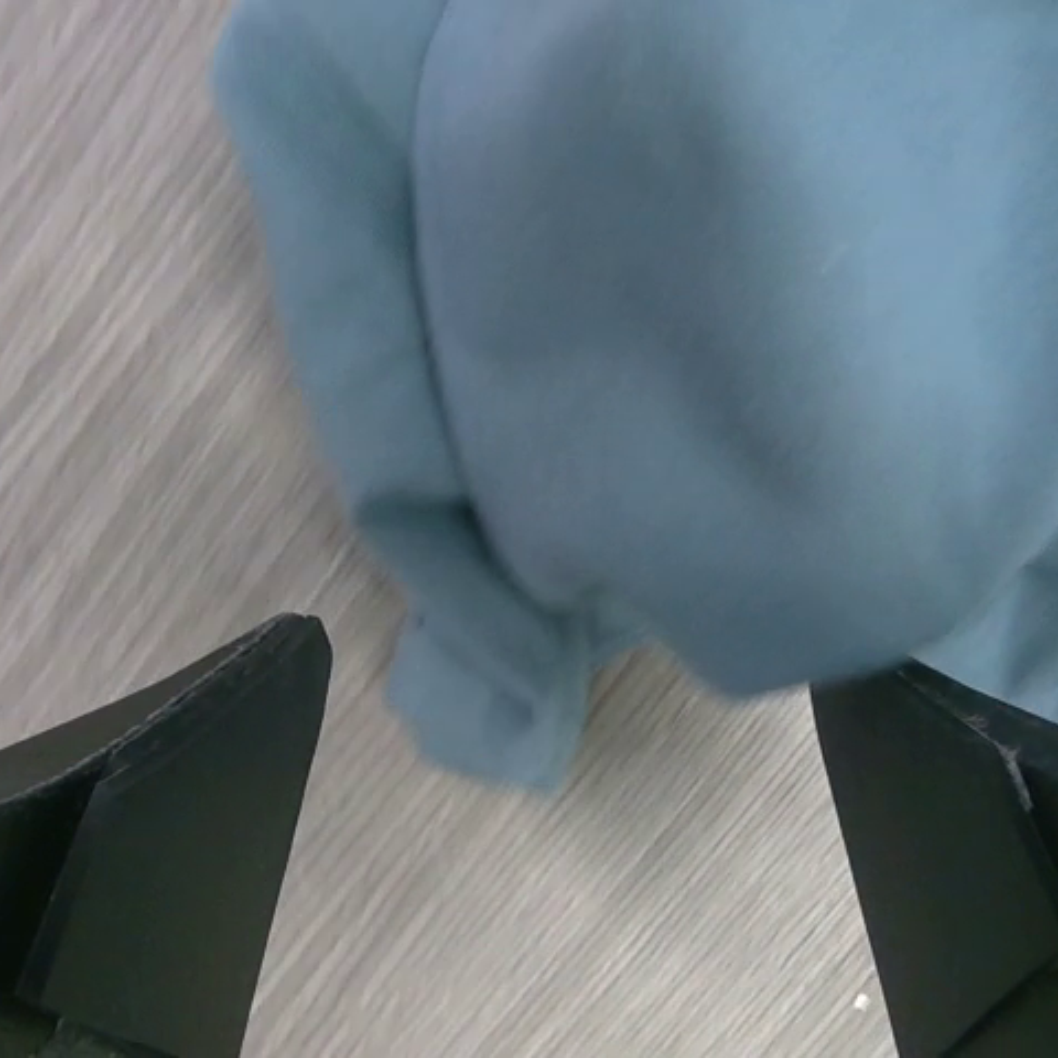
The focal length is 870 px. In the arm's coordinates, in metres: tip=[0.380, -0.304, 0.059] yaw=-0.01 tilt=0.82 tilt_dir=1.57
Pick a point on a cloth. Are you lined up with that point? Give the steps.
Cloth: at (787, 340)
Spot straight below the gripper: (569, 618)
Offset right in the image ≈ 0.025 m
Offset up in the image ≈ 0.042 m
Image right, in the arm's axes = (cos(yaw), sin(yaw)) = (cos(-0.01), sin(-0.01)) = (1.000, -0.010)
Image up, in the arm's axes = (-sin(yaw), cos(yaw)) = (0.010, 1.000)
Move = offset right × image right + offset up × image up = 0.025 × (1.000, -0.010) + 0.042 × (0.010, 1.000) = (0.025, 0.042) m
Goal = tip + move = (0.380, -0.304) + (0.025, 0.042) = (0.405, -0.262) m
Distance to move = √(0.025² + 0.042²) = 0.049 m
Lined up (within 0.02 m)? 0.049 ≥ 0.02, so no
